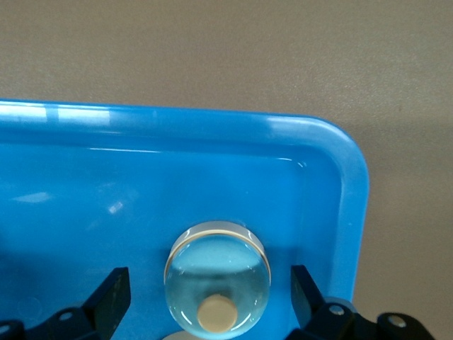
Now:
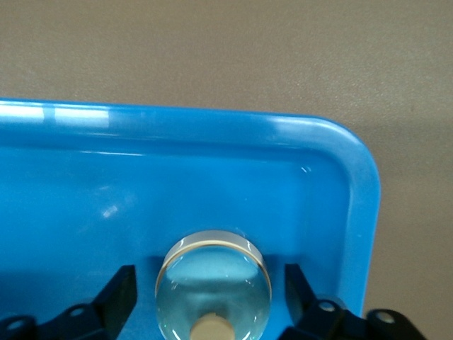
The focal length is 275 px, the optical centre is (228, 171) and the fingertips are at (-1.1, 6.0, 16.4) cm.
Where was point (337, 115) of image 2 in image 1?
[331, 115]
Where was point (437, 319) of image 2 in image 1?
[424, 303]
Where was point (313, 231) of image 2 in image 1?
[308, 222]
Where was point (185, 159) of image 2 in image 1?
[189, 156]
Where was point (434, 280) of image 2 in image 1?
[421, 267]
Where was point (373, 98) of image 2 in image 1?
[364, 98]
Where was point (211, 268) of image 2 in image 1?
[215, 254]
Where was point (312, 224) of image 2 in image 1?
[308, 215]
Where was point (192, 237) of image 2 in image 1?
[197, 227]
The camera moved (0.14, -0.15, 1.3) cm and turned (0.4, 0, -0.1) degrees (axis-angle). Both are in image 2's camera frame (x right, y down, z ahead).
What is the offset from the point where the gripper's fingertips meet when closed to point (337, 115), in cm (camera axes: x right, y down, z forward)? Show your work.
In image 1: (331, 115)
Lens distortion: small
Corrected for the turn = (331, 115) rotated by (-0.4, 0, 0.1) degrees = (331, 117)
Shift in x = 331 - 337 = -6 px, too small to triangulate
Estimated depth: about 14.7 cm
Right of the camera = (x - centre x) * depth / focal length = (337 - 228) * 14.7 / 275 = 5.8 cm
Down from the camera = (y - centre y) * depth / focal length = (115 - 171) * 14.7 / 275 = -3.0 cm
Offset = (right, down, depth) - fingertips = (5.8, -3.0, 14.7) - (-1.1, 6.0, 16.4) = (6.9, -9.0, -1.7) cm
Would the fingertips close on that exact spot? no
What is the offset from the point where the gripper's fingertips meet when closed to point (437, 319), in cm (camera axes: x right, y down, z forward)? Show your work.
In image 1: (424, 303)
Lens distortion: small
Corrected for the turn = (424, 303) rotated by (-0.4, 0, 0.1) degrees = (424, 306)
Shift in x = 424 - 437 = -13 px
Pixels from centre = 424 - 228 = 196 px
Depth = (focal length * move right - pixels from centre * move ahead) / shift = (275 * 0.14 - 196 * 1.3) / (-13) = (38.5 - 254.8) / (-13) = -216.3 / (-13) = 16.6 cm
Right of the camera: about 12.8 cm
Down from the camera: about 9.0 cm
Offset = (right, down, depth) - fingertips = (12.8, 9.0, 16.6) - (-1.1, 6.0, 16.4) = (13.9, 3.0, 0.2) cm
Would the fingertips close on that exact spot? no
